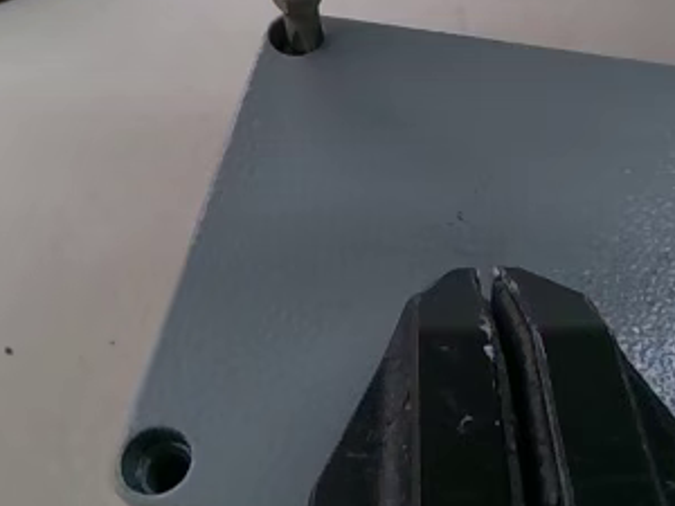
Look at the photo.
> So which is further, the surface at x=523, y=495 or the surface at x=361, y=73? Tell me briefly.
Looks like the surface at x=361, y=73.
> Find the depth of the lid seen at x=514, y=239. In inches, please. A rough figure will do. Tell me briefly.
Looks like 4 in.
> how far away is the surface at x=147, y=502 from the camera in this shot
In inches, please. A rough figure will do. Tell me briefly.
Looks like 4 in.
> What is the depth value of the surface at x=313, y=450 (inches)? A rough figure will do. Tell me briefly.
4 in, roughly.
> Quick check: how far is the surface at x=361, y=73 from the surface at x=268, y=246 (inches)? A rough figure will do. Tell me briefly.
Roughly 1 in.
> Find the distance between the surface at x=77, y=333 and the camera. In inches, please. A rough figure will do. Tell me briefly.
Approximately 7 in.
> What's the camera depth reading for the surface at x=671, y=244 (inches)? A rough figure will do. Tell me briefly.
Around 4 in.
